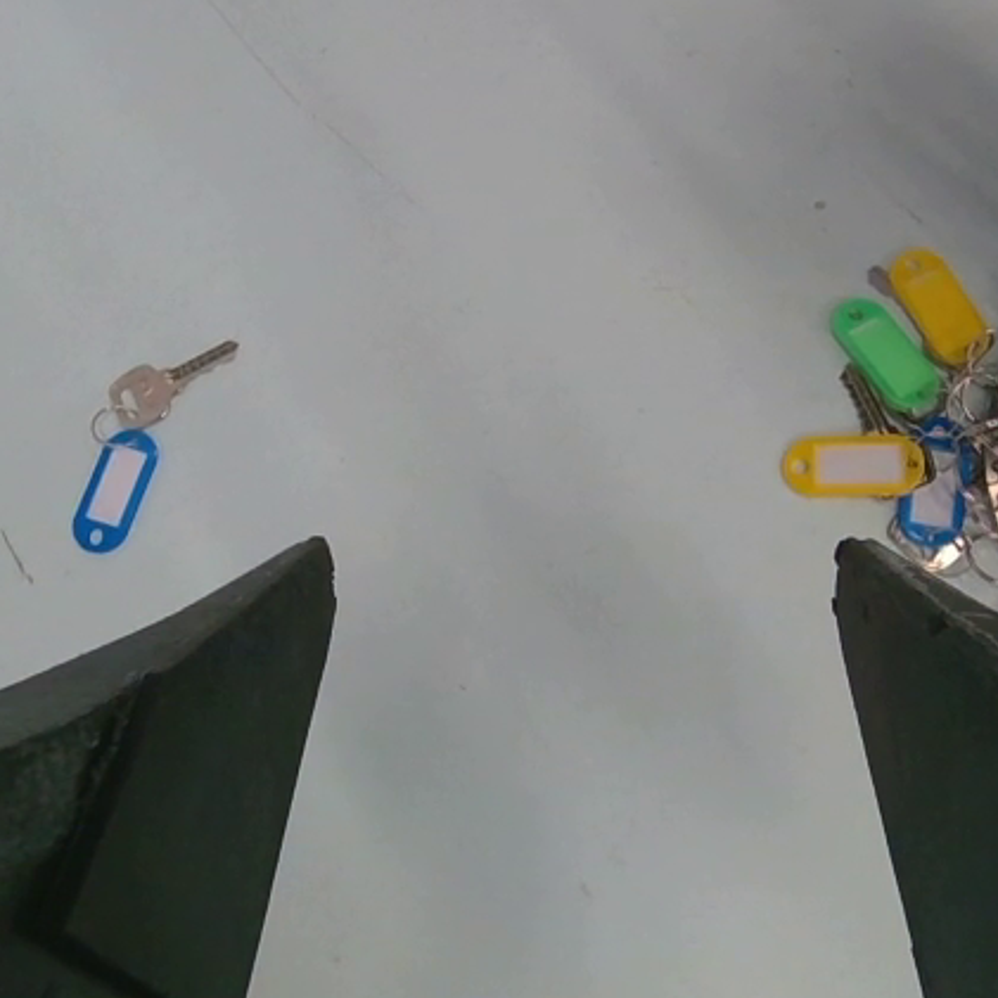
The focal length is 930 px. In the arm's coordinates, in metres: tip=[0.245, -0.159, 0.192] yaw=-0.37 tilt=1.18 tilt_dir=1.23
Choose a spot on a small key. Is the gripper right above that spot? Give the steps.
Small key: pixel (143, 392)
Going straight down, the gripper lands at: (627, 654)
Error right in the picture ≈ -0.187 m
Error up in the picture ≈ 0.102 m
Picture right, in the arm's axes = (cos(yaw), sin(yaw)) = (cos(-0.37), sin(-0.37)) = (0.932, -0.362)
Picture up, in the arm's axes = (-sin(yaw), cos(yaw)) = (0.362, 0.932)
Move = error right × picture right + error up × picture up = -0.187 × (0.932, -0.362) + 0.102 × (0.362, 0.932) = (-0.137, 0.163) m
Goal = tip + move = (0.245, -0.159) + (-0.137, 0.163) = (0.108, 0.004) m
Distance to move = √((-0.137)² + 0.163²) = 0.213 m
Lined up (within 0.02 m)? 0.213 ≥ 0.02, so no
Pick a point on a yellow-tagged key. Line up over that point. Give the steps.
Yellow-tagged key: pixel (923, 280)
Going straight down, the gripper lands at: (627, 654)
Error right in the picture ≈ 0.115 m
Error up in the picture ≈ 0.136 m
Picture right, in the arm's axes = (cos(yaw), sin(yaw)) = (cos(-0.37), sin(-0.37)) = (0.932, -0.362)
Picture up, in the arm's axes = (-sin(yaw), cos(yaw)) = (0.362, 0.932)
Move = error right × picture right + error up × picture up = 0.115 × (0.932, -0.362) + 0.136 × (0.362, 0.932) = (0.156, 0.085) m
Goal = tip + move = (0.245, -0.159) + (0.156, 0.085) = (0.401, -0.074) m
Distance to move = √(0.156² + 0.085²) = 0.178 m
Lined up already (within 0.02 m)? 0.178 ≥ 0.02, so no
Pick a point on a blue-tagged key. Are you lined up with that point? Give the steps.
Blue-tagged key: pixel (126, 458)
Going straight down, the gripper lands at: (627, 654)
Error right in the picture ≈ -0.189 m
Error up in the picture ≈ 0.075 m
Picture right, in the arm's axes = (cos(yaw), sin(yaw)) = (cos(-0.37), sin(-0.37)) = (0.932, -0.362)
Picture up, in the arm's axes = (-sin(yaw), cos(yaw)) = (0.362, 0.932)
Move = error right × picture right + error up × picture up = -0.189 × (0.932, -0.362) + 0.075 × (0.362, 0.932) = (-0.149, 0.138) m
Goal = tip + move = (0.245, -0.159) + (-0.149, 0.138) = (0.096, -0.021) m
Distance to move = √((-0.149)² + 0.138²) = 0.203 m
Lined up (within 0.02 m)? 0.203 ≥ 0.02, so no
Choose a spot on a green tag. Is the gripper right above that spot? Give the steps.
Green tag: pixel (864, 328)
Going straight down, the gripper lands at: (627, 654)
Error right in the picture ≈ 0.091 m
Error up in the picture ≈ 0.117 m
Picture right, in the arm's axes = (cos(yaw), sin(yaw)) = (cos(-0.37), sin(-0.37)) = (0.932, -0.362)
Picture up, in the arm's axes = (-sin(yaw), cos(yaw)) = (0.362, 0.932)
Move = error right × picture right + error up × picture up = 0.091 × (0.932, -0.362) + 0.117 × (0.362, 0.932) = (0.127, 0.076) m
Goal = tip + move = (0.245, -0.159) + (0.127, 0.076) = (0.372, -0.083) m
Distance to move = √(0.127² + 0.076²) = 0.148 m
Lined up (within 0.02 m)? 0.148 ≥ 0.02, so no
